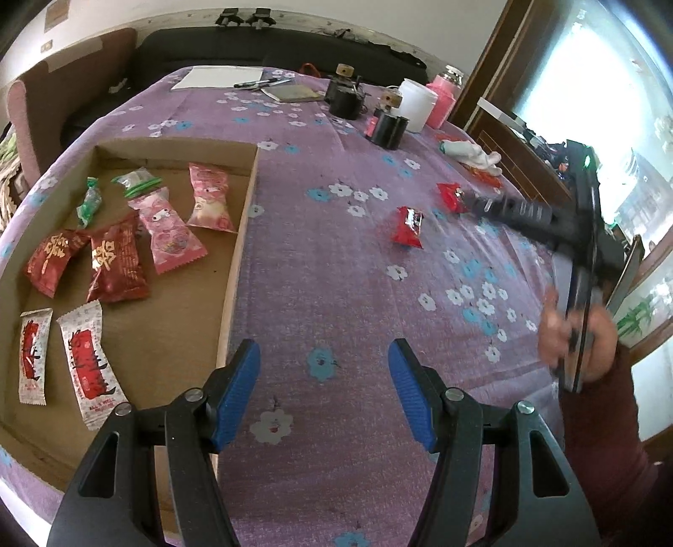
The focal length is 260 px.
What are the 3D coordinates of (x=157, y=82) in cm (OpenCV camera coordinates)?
(-38.3, -44.2, 37.2)

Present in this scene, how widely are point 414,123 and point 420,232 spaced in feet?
1.09

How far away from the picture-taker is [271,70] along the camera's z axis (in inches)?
19.58

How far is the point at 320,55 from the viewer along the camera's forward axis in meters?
1.04

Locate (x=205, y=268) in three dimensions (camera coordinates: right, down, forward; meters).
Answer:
(-0.086, -0.005, 0.173)

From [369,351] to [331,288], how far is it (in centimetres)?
5.6

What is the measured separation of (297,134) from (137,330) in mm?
311

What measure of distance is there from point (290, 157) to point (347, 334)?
21.6 centimetres

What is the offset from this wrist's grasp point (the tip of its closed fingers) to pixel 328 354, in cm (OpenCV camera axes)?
(0.3, 1.7, 3.7)

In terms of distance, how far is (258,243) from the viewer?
8.00 inches

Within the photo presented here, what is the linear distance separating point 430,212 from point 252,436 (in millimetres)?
304

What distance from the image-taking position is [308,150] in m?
0.30

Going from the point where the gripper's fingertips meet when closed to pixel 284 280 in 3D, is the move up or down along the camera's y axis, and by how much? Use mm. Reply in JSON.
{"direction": "up", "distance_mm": 32}

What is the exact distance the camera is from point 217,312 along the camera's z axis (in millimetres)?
159

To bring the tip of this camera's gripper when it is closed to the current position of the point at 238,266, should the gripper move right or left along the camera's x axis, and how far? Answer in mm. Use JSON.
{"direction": "left", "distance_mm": 49}

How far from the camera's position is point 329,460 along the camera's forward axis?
12.7 centimetres

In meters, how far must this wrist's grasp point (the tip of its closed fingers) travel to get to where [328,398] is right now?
0.05

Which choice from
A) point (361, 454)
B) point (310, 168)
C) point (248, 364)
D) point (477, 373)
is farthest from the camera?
point (310, 168)

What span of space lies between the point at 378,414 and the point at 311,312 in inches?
3.34

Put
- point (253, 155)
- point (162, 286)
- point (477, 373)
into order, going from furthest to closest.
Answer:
point (253, 155)
point (477, 373)
point (162, 286)

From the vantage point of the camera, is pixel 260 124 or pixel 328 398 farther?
pixel 260 124

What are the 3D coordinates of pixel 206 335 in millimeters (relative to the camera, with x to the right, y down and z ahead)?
(-74, 37, 148)

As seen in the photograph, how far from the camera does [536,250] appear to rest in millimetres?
363

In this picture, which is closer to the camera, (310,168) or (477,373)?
(477,373)

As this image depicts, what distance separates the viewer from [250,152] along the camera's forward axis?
0.22m

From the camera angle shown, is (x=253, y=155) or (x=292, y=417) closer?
(x=292, y=417)

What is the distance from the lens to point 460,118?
1321mm
